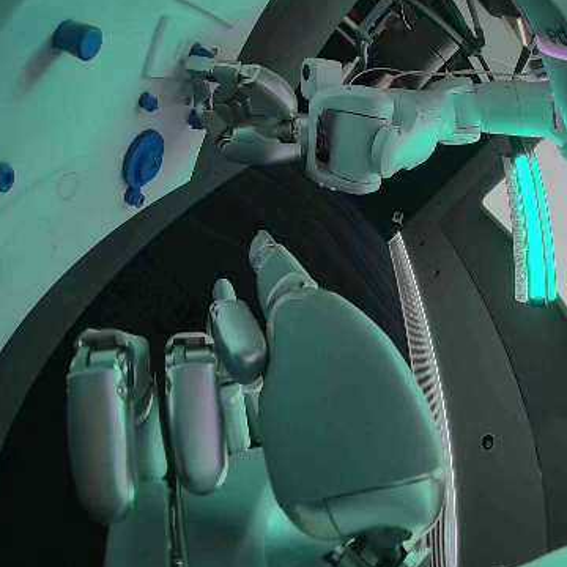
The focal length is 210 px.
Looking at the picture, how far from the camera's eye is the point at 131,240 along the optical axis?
0.301 m

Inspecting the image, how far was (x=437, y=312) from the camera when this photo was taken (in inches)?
66.01

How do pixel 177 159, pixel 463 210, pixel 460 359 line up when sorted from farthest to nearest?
pixel 463 210 → pixel 460 359 → pixel 177 159

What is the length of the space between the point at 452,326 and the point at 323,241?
1.249 meters

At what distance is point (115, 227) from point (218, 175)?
0.336 meters

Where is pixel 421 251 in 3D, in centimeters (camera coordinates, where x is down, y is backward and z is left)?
(-36.3, -231.0, -168.5)

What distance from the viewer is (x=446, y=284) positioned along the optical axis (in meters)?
1.731

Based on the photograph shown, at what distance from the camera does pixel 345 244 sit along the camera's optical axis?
183.7 centimetres

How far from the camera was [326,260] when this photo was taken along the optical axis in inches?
57.26

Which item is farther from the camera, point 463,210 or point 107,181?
point 463,210

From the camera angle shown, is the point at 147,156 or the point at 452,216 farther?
the point at 452,216

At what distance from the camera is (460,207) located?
1.984m

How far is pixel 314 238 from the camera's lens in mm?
1491

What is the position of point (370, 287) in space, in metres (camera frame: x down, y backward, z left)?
(0.015, -1.782, -0.765)

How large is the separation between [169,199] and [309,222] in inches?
50.90

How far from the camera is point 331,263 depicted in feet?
4.866

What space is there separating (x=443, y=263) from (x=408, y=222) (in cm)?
113.6

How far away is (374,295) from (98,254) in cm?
183.9

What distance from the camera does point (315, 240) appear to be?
1494 mm

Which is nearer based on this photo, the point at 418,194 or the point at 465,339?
the point at 465,339

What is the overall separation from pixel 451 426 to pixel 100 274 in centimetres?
181.7

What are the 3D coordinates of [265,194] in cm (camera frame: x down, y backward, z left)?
(-46.3, -134.7, 11.5)

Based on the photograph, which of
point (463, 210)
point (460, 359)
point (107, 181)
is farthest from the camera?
point (463, 210)
